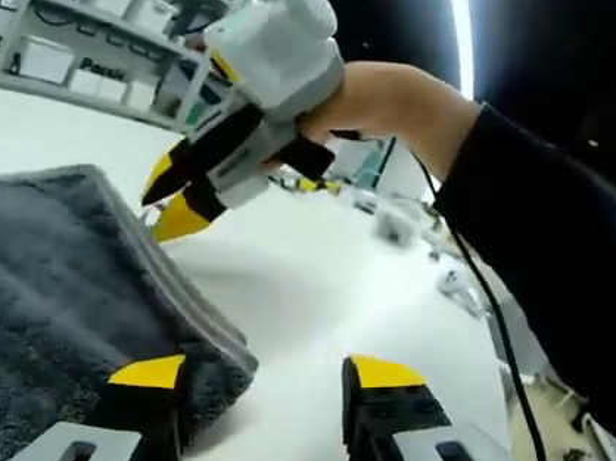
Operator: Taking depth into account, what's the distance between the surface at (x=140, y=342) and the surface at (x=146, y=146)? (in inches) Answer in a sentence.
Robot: The distance from the surface at (x=140, y=342) to the surface at (x=146, y=146) is 23.8 in.
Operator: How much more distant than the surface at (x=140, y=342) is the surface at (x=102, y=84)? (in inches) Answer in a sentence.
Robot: From the viewpoint, the surface at (x=102, y=84) is farther than the surface at (x=140, y=342) by approximately 62.9 in.
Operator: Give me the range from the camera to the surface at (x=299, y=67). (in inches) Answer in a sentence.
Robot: The surface at (x=299, y=67) lies at roughly 6.7 in from the camera.
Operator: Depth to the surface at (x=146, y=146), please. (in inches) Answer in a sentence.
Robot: The distance between the lens and the surface at (x=146, y=146) is 23.7 in.
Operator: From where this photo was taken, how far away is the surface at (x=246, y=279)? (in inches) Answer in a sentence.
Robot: Seen from the camera, the surface at (x=246, y=279) lies at a depth of 10.6 in.
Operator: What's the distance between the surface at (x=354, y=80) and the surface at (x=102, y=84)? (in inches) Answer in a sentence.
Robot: distance from the surface at (x=354, y=80) to the surface at (x=102, y=84) is roughly 91.6 in
